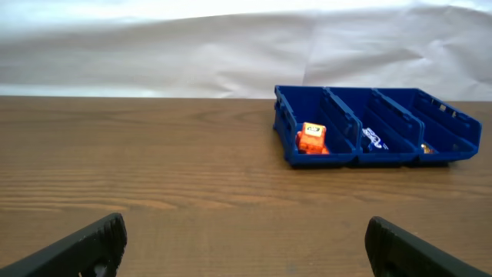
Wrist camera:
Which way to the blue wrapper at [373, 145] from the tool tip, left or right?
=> Pretty sure it's right.
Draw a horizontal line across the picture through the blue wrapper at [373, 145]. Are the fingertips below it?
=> Yes.
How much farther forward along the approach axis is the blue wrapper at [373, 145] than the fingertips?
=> Roughly 0.30 m.
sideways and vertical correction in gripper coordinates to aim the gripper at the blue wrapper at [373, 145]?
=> It's 0.20 m to the right and 0.11 m down in the gripper's frame.
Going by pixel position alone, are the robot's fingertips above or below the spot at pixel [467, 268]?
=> The robot's fingertips appear above the spot at pixel [467, 268] in the image.
